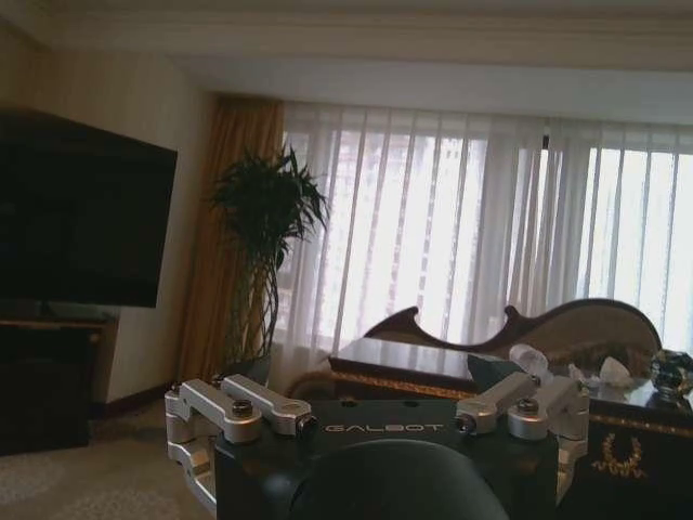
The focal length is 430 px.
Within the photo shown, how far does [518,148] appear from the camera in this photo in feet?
10.12

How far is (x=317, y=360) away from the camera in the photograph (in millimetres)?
2997

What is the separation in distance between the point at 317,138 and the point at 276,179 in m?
1.07

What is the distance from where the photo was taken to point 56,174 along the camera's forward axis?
212.9 cm

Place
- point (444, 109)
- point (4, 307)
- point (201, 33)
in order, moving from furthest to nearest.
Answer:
1. point (444, 109)
2. point (201, 33)
3. point (4, 307)

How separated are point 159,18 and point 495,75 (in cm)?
201.5

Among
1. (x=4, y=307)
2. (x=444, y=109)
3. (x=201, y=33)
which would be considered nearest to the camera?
(x=4, y=307)

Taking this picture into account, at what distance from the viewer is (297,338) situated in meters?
3.24

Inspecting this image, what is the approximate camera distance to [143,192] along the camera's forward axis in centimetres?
238.8

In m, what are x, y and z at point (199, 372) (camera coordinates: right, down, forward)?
(-1.066, 0.765, 3.046)

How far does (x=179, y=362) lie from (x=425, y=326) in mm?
1864

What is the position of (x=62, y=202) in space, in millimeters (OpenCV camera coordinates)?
(-1454, -321, 2149)

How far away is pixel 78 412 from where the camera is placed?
2.15 meters

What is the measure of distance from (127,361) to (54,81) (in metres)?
1.82

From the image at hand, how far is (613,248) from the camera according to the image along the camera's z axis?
295.1cm

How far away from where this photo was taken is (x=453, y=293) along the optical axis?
3078mm

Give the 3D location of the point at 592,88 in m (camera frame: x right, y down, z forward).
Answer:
(1.386, -1.004, 2.402)

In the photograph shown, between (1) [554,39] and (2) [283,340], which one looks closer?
(1) [554,39]

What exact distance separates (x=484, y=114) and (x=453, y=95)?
49.6 centimetres

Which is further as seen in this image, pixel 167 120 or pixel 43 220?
pixel 167 120

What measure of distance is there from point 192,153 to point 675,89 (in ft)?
9.81

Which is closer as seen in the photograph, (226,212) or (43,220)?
(43,220)

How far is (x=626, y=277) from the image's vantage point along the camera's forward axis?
2924 mm
